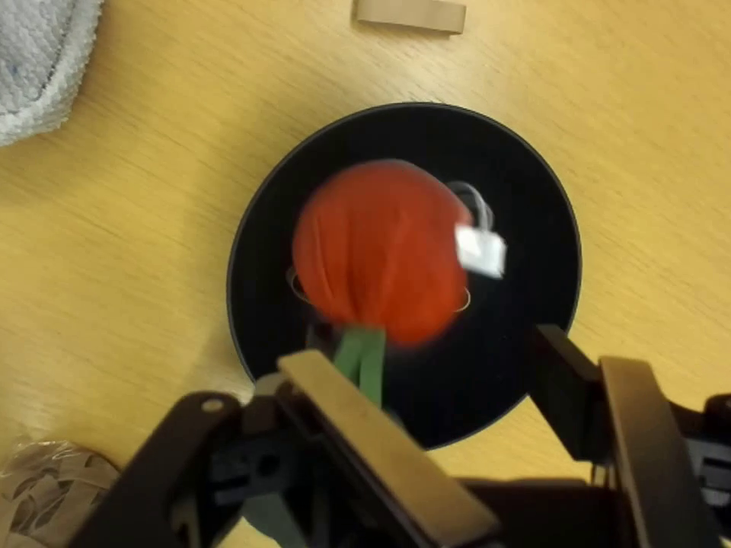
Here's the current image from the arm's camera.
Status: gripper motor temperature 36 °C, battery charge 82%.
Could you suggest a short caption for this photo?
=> Gripper above a plush-like red object
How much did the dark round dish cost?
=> The photo can't tell us what it cost.
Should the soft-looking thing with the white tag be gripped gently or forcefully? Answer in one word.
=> Gently
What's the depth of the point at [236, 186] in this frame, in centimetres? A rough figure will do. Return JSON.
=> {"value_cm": 30}
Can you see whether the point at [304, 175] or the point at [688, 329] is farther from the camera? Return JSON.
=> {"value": "point at [688, 329]"}
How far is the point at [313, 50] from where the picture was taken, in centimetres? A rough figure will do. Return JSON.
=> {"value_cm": 29}
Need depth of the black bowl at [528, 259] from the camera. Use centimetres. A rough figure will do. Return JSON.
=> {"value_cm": 30}
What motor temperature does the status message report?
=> 36 °C
